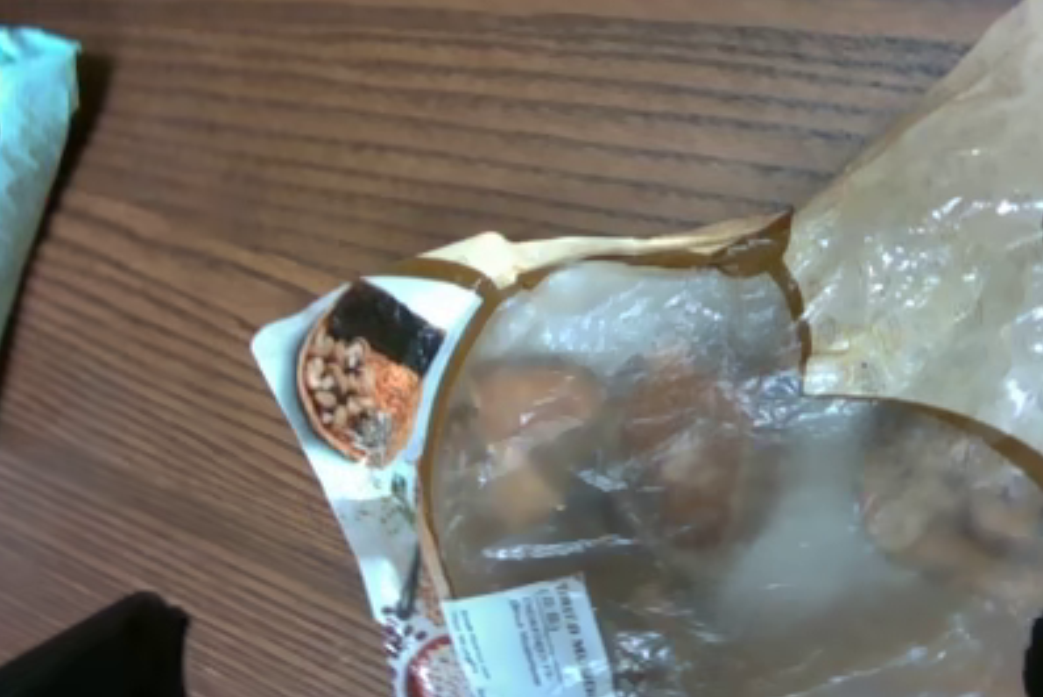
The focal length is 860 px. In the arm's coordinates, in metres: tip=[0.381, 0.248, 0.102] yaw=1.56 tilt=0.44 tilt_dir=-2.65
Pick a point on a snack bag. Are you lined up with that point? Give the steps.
Snack bag: at (734, 461)
Where the gripper would land: (714, 482)
Offset right in the picture ≈ 0.004 m
Offset up in the picture ≈ 0.004 m
Picture right, in the arm's axes = (cos(yaw), sin(yaw)) = (cos(1.56), sin(1.56)) = (0.011, 1.000)
Picture up, in the arm's axes = (-sin(yaw), cos(yaw)) = (-1.000, 0.011)
Move = offset right · picture right + offset up · picture up = 0.004 · (0.011, 1.000) + 0.004 · (-1.000, 0.011) = (-0.004, 0.004) m
Goal = tip + move = (0.381, 0.248) + (-0.004, 0.004) = (0.377, 0.252) m
Length of the move = √((-0.004)² + 0.004²) = 0.006 m
Lined up (within 0.02 m)? 0.006 < 0.02, so yes
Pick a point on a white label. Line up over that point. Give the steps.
White label: at (524, 627)
Where the gripper would land: (714, 482)
Offset right in the picture ≈ -0.038 m
Offset up in the picture ≈ -0.030 m
Picture right, in the arm's axes = (cos(yaw), sin(yaw)) = (cos(1.56), sin(1.56)) = (0.011, 1.000)
Picture up, in the arm's axes = (-sin(yaw), cos(yaw)) = (-1.000, 0.011)
Move = offset right · picture right + offset up · picture up = -0.038 · (0.011, 1.000) + (-0.030) · (-1.000, 0.011) = (0.030, -0.038) m
Goal = tip + move = (0.381, 0.248) + (0.030, -0.038) = (0.411, 0.210) m
Length of the move = √(0.030² + (-0.038)²) = 0.048 m
Lined up before moving (within 0.02 m)? 0.048 ≥ 0.02, so no
